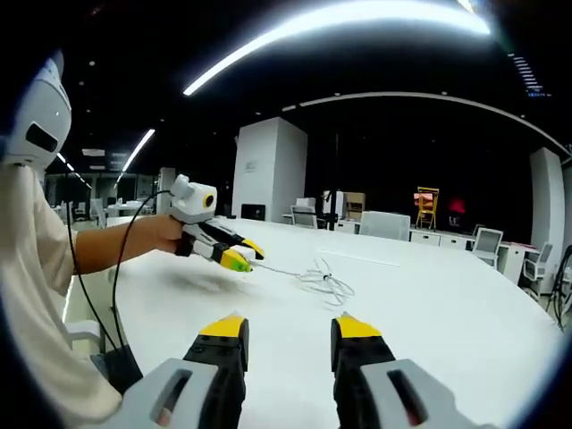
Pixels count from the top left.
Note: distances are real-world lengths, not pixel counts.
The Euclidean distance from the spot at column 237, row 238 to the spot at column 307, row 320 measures 8 in.
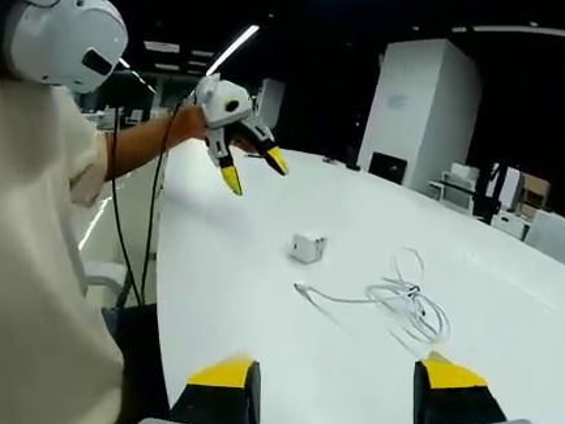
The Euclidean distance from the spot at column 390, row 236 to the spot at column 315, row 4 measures 136 in.
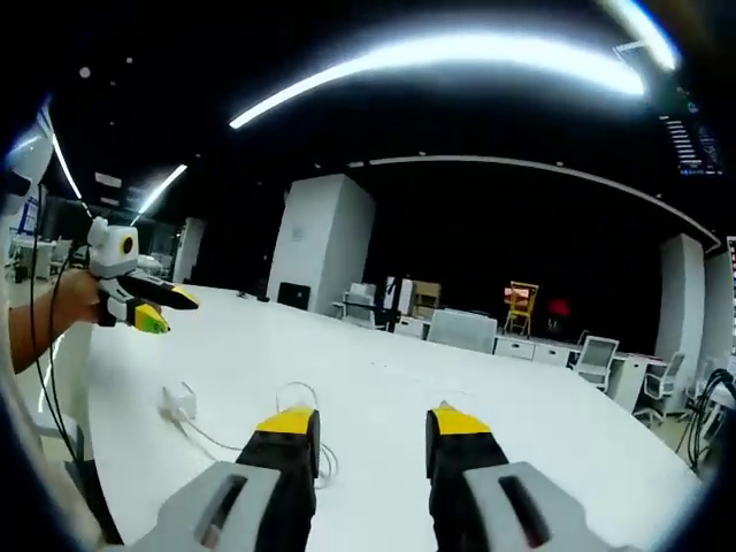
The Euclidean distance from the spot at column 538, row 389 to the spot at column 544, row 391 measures 1 in.
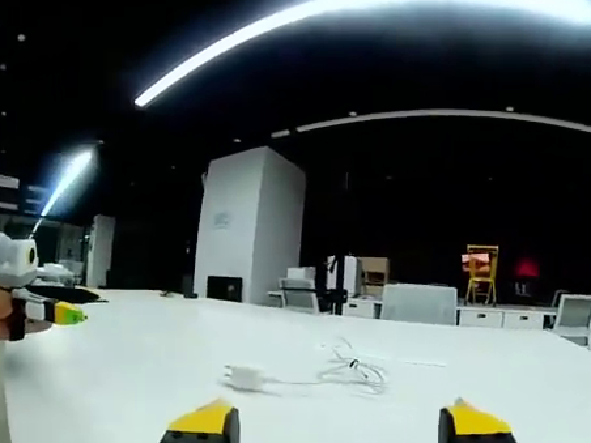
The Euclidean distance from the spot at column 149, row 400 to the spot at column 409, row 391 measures 13 in.
